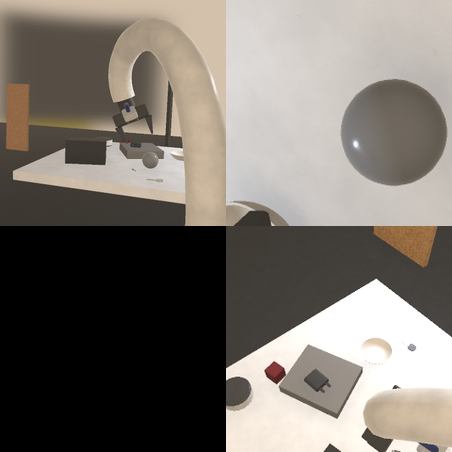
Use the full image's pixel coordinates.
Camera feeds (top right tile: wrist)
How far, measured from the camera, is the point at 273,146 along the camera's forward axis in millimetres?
304

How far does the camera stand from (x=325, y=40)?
23.4 cm

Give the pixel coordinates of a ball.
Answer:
(393, 132)

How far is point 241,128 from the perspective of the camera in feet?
1.038

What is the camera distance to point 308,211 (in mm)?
316

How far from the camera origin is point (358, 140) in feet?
0.579

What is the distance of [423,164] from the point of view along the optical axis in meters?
0.175

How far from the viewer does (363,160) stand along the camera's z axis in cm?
17.8

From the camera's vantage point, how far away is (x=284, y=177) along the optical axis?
1.030 ft
